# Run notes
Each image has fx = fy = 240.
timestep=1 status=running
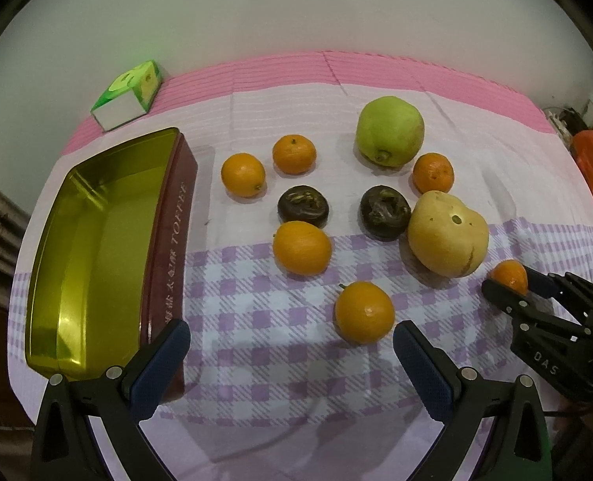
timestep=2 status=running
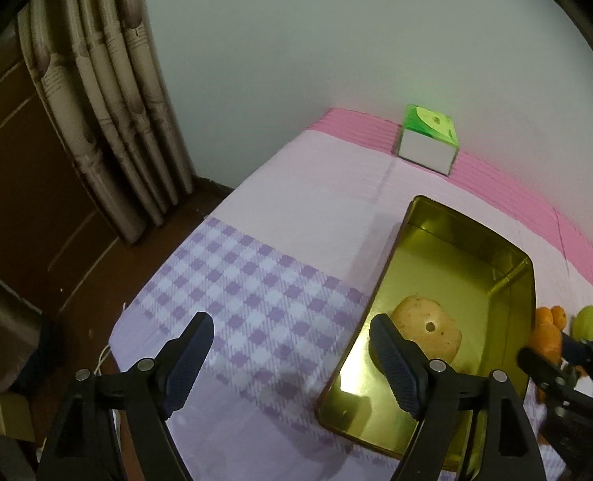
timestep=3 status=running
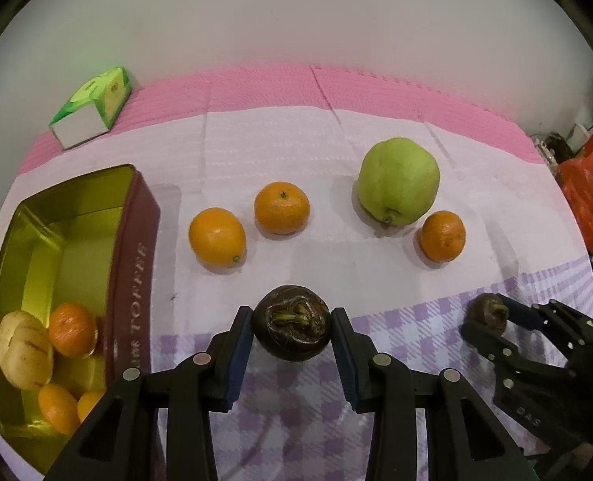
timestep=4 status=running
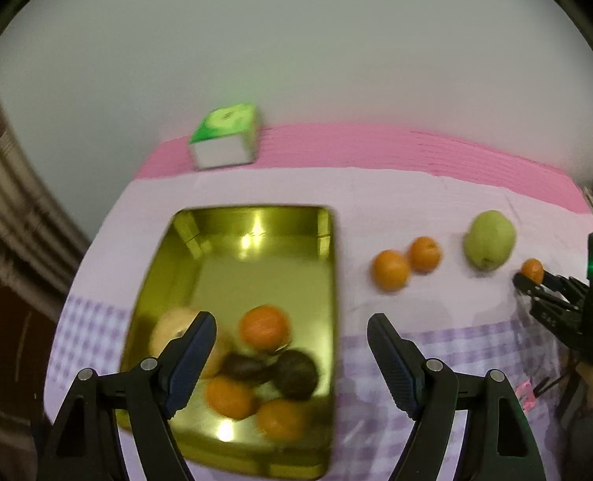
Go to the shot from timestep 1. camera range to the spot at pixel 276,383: 14 centimeters.
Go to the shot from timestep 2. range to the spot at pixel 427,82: 33 centimeters.
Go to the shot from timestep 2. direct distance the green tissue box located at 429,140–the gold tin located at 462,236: 17 centimeters.
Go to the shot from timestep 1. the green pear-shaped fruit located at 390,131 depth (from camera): 18 centimeters.
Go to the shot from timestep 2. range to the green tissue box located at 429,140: 31 centimeters.
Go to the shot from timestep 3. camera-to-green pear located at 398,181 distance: 15 centimeters.
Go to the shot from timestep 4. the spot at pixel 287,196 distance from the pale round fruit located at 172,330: 22 centimeters.
